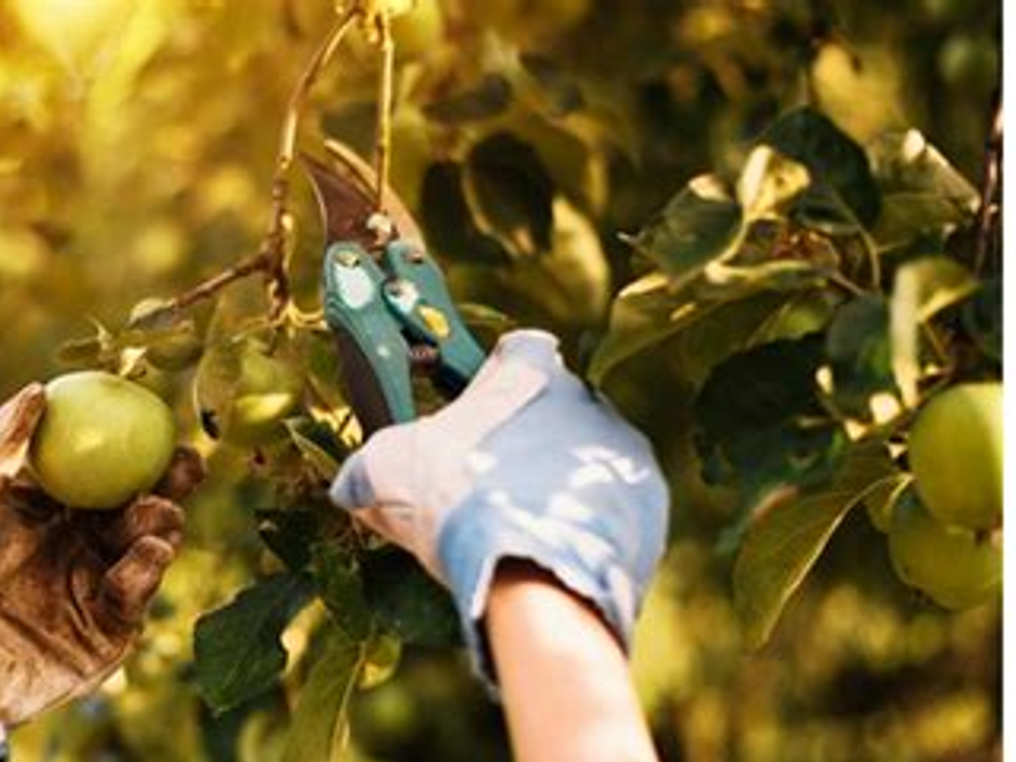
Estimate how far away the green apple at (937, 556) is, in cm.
159.3
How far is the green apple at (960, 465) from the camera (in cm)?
149.1
